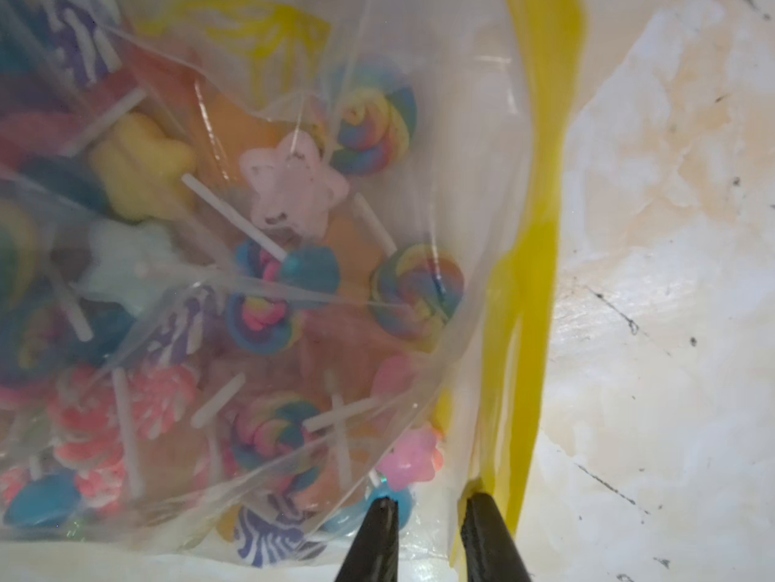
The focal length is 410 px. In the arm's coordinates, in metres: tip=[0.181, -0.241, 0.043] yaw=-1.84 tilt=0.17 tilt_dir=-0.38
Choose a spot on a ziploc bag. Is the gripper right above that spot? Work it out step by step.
Ziploc bag: pixel (151, 255)
Where the gripper would land: (423, 459)
Offset right in the picture ≈ -0.067 m
Offset up in the picture ≈ 0.055 m
Picture right, in the arm's axes = (cos(yaw), sin(yaw)) = (cos(-1.84), sin(-1.84)) = (-0.266, -0.964)
Picture up, in the arm's axes = (-sin(yaw), cos(yaw)) = (0.964, -0.266)
Move = offset right * picture right + offset up * picture up = -0.067 * (-0.266, -0.964) + 0.055 * (0.964, -0.266) = (0.071, 0.050) m
Target = tip + move = (0.181, -0.241) + (0.071, 0.050) = (0.252, -0.191) m
Distance to move = sqrt(0.071^2 + 0.050^2) = 0.087 m
Lined up (within 0.02 m)? 0.087 >= 0.02, so no
